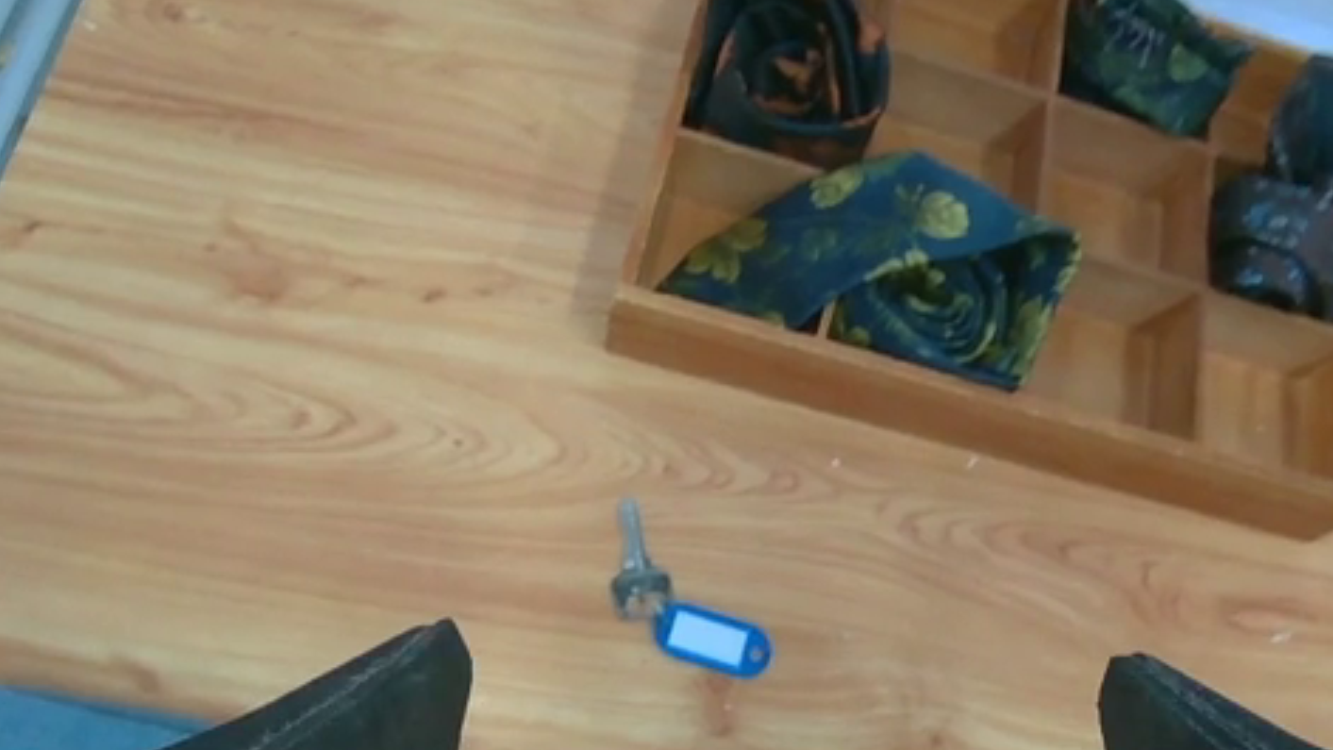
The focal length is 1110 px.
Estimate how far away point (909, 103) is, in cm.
54.3
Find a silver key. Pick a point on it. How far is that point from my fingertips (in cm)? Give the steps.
Where the fingertips would meet: pixel (776, 669), depth ≈ 14.9 cm
Silver key: pixel (641, 584), depth ≈ 44.9 cm
Ahead = object depth − fingertip depth = 44.9 − 14.9 = 30.0 cm
Right of the fingertips ≈ -5.6 cm
Down from the fingertips ≈ 0.3 cm
Straight-line distance = √(ahead² + right² + down²) = √(30.0² + (-5.6)² + 0.3²) = 30.5 cm
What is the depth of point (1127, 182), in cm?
56.5
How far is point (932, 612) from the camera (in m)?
0.475
